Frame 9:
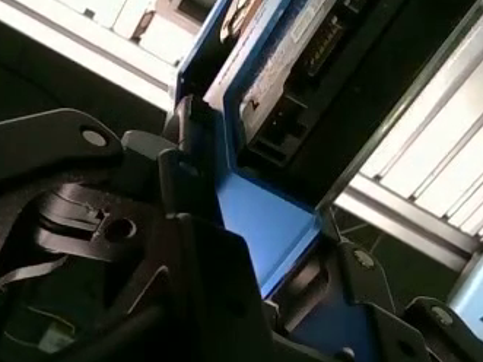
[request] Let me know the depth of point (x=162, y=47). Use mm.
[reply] 453mm
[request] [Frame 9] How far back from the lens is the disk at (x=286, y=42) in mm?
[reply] 142mm
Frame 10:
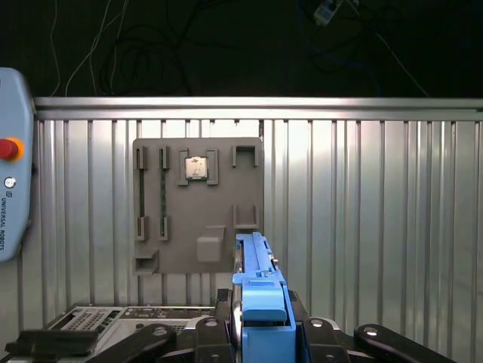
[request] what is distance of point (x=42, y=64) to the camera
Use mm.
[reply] 1286mm
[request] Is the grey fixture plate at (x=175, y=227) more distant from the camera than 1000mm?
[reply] nope
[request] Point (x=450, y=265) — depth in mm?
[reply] 488mm
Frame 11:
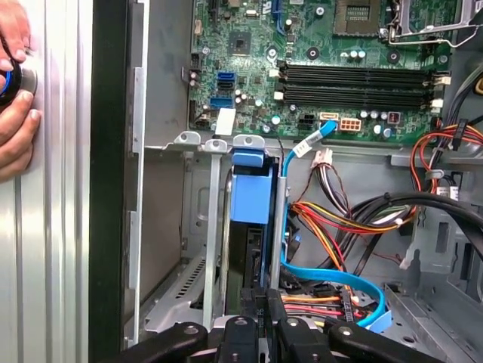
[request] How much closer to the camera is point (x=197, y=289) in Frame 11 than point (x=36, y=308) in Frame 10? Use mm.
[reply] 242mm
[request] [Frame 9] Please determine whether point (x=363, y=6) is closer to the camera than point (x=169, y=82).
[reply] yep
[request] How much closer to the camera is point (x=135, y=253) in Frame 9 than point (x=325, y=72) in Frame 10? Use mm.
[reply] 1181mm
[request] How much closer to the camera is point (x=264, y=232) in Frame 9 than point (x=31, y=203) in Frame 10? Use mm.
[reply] 342mm
